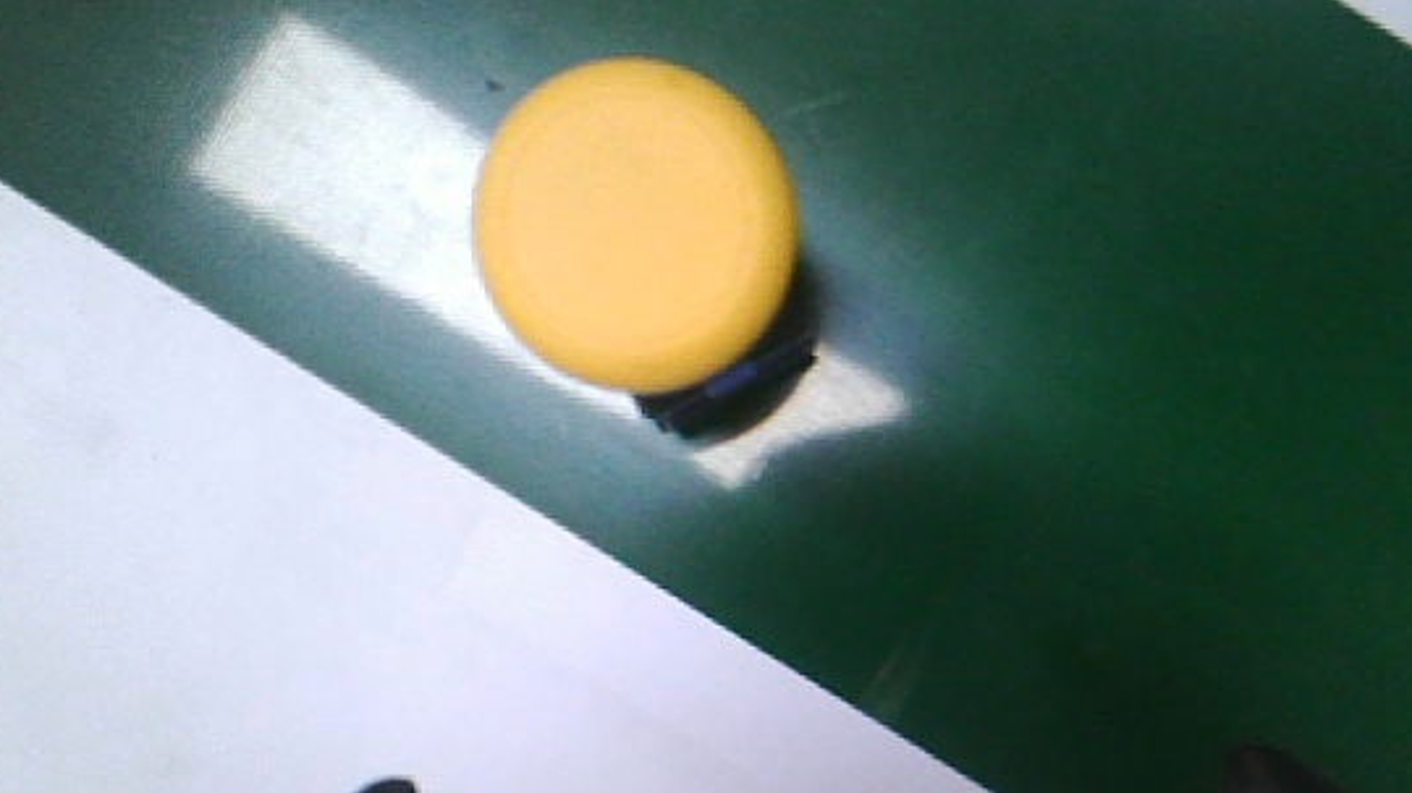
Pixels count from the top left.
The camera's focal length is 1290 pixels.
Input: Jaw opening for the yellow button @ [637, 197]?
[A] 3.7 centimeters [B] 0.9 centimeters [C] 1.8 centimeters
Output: A
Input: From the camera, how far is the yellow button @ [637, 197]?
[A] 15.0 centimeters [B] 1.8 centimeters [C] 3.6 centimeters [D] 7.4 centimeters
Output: A
